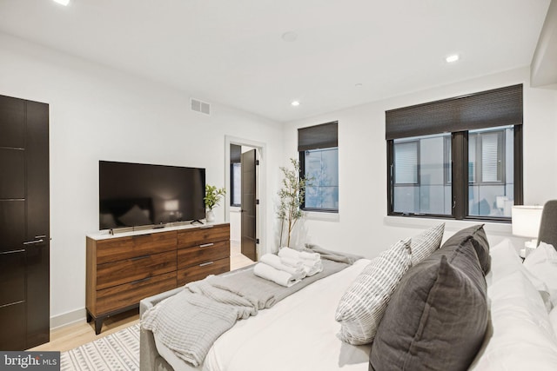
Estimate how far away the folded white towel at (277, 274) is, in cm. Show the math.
Opposite edges: (253, 267), (296, 283)
True span ≈ 34.1 cm
Apparent span = √((296 − 253)² + (283 − 267)²) = 46 px
Focal length ≈ 260 px
Distance = focal length × true span / apparent span = 260 × 34.1 / 46 = 192.7 cm
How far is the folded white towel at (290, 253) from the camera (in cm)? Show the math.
Opposite edges: (277, 253), (299, 255)
True span ≈ 18.6 cm
Apparent span = √((299 − 277)² + (255 − 253)²) = 22 px
Distance = focal length × true span / apparent span = 260 × 18.6 / 22 = 219.8 cm
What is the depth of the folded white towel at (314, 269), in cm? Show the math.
Opposite edges: (304, 269), (322, 264)
True span ≈ 15.2 cm
Apparent span = √((322 − 304)² + (269 − 264)²) = 19 px
Distance = focal length × true span / apparent span = 260 × 15.2 / 19 = 208.0 cm
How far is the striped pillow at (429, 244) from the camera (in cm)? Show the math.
Opposite edges: (444, 223), (412, 265)
True span ≈ 30.7 cm
Apparent span = √((444 − 412)² + (265 − 223)²) = 53 px
Distance = focal length × true span / apparent span = 260 × 30.7 / 53 = 150.6 cm
